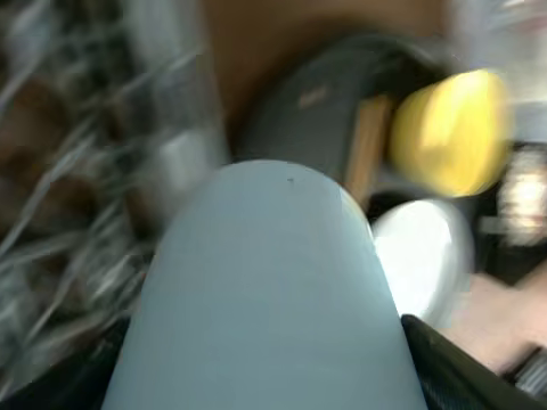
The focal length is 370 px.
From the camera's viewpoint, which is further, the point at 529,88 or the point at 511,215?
the point at 511,215

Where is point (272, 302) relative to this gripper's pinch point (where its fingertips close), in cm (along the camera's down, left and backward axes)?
(-1.6, -0.2, 2.6)

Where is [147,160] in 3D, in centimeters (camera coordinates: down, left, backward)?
(-2.9, 8.1, -23.7)

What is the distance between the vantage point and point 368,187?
36.3 centimetres

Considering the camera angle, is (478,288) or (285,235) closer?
(285,235)

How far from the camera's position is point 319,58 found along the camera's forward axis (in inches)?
11.97

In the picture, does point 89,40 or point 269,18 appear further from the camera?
point 269,18

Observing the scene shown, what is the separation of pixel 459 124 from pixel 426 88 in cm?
6.9

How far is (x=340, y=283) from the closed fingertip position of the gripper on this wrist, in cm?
3.0

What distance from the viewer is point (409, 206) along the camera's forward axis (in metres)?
0.384

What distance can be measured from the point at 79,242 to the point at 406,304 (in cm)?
34.5

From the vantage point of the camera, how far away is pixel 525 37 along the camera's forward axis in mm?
361

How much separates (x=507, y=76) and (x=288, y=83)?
254 millimetres

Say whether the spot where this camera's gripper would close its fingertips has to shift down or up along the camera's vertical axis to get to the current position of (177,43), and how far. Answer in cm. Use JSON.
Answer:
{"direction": "up", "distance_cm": 11.7}

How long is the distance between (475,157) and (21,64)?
41.2 centimetres

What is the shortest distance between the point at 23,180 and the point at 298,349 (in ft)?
0.699

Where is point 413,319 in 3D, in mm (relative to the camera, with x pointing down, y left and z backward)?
(27, -33, -88)

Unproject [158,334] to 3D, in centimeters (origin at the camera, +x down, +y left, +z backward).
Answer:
(2.4, 2.2, -6.9)

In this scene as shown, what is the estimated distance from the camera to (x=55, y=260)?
0.222 meters

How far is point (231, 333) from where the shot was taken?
65 millimetres

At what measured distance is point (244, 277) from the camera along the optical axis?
73 mm

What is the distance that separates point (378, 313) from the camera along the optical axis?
0.077m

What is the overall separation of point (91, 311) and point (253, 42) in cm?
22.2

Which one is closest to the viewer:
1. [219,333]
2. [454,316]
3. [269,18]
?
[219,333]

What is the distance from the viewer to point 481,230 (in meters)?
0.474

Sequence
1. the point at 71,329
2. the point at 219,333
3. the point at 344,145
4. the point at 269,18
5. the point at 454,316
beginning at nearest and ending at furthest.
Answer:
1. the point at 219,333
2. the point at 71,329
3. the point at 269,18
4. the point at 344,145
5. the point at 454,316

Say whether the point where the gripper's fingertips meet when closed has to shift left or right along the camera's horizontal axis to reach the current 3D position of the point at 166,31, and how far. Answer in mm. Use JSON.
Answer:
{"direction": "left", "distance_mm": 52}
